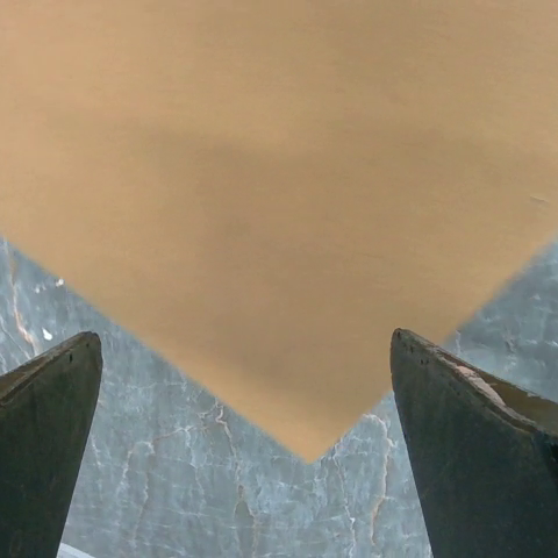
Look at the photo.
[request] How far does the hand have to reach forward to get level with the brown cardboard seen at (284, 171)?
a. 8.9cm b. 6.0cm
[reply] a
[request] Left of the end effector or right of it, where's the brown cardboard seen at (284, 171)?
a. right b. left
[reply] a
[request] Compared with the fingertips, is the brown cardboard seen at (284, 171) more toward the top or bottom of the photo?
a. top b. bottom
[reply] a
